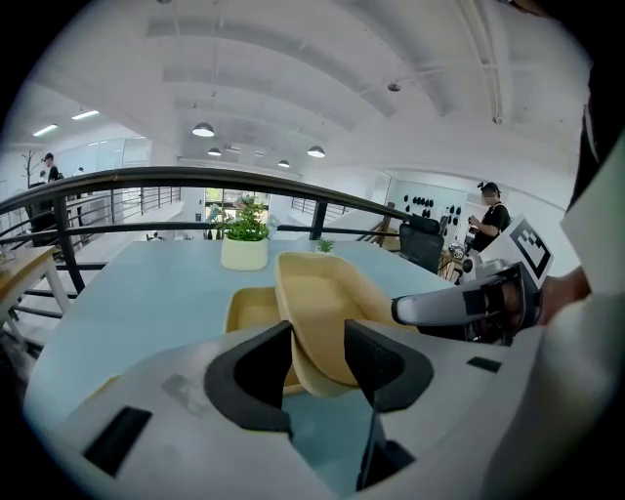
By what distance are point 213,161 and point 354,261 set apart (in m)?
6.849

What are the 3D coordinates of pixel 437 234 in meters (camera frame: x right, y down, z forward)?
(1.241, -0.139, 1.246)

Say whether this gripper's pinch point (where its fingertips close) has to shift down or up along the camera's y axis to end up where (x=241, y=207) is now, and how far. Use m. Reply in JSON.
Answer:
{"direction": "up", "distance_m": 0.155}

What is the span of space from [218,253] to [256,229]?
0.567 feet

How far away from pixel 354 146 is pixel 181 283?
17.218 ft

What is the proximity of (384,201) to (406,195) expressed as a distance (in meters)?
0.821

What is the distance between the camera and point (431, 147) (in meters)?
2.373

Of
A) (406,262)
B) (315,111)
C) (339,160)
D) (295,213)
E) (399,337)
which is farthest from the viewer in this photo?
(295,213)

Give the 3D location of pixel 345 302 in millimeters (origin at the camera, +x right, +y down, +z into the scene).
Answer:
(35, 62, 163)

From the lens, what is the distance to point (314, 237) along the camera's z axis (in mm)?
854

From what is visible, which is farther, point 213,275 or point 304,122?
point 304,122

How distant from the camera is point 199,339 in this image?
0.519 feet

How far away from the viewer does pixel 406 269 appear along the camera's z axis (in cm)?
59.9

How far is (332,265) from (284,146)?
660.4cm

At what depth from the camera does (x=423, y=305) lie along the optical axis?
9.8cm

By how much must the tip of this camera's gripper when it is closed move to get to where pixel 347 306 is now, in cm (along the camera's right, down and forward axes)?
(2.9, 1.2, 4.9)

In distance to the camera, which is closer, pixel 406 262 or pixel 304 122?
pixel 406 262

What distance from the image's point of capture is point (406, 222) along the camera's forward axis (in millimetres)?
1402

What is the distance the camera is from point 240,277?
320 mm

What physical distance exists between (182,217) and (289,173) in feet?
16.006

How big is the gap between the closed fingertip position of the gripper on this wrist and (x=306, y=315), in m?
0.037

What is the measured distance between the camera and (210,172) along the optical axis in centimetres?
45.6

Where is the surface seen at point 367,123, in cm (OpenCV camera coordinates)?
(158.2, -374.2, 349.0)

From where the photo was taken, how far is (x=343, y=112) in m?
3.169

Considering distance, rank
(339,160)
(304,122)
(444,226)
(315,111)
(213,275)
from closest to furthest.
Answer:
(213,275) < (444,226) < (315,111) < (304,122) < (339,160)

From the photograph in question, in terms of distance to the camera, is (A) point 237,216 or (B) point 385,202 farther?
(B) point 385,202

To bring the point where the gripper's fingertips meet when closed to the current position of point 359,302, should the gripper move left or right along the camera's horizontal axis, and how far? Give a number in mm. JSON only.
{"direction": "right", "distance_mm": 44}
